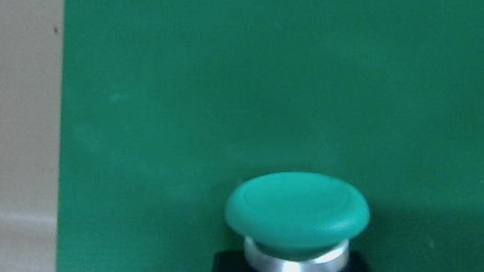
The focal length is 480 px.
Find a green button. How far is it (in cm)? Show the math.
Pixel: (296, 214)
Opposite edges: (225, 214), (368, 214)
Span in the image = 368 - 225 = 143 px
Actual span ≈ 3.9 cm
Distance = focal length × actual span / span in the image = 480 × 3.9 / 143 = 13.1 cm
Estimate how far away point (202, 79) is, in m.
0.135
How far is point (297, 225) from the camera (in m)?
0.124
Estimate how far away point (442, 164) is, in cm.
14.3
